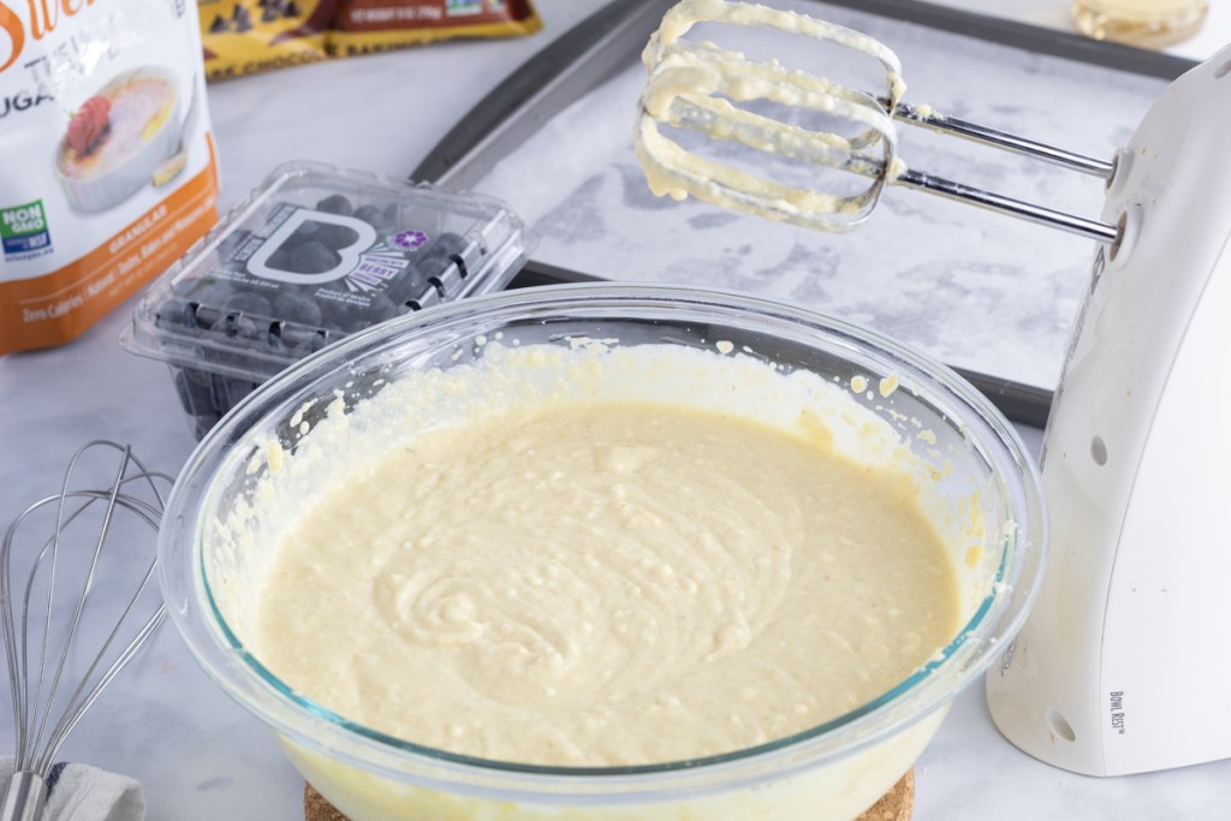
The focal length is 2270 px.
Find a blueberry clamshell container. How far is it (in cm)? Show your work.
Position in the image: (313, 275)
Endpoints: (124, 346), (505, 206)
Size in the image = √((505 − 124)² + (346 − 206)²) = 406 px
Real size ≈ 14.0 cm
Depth = focal length × real size / size in the image = 2270 × 14.0 / 406 = 78.3 cm
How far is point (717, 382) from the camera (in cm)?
71.2
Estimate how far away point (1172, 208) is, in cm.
59.8
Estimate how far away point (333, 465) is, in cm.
69.1
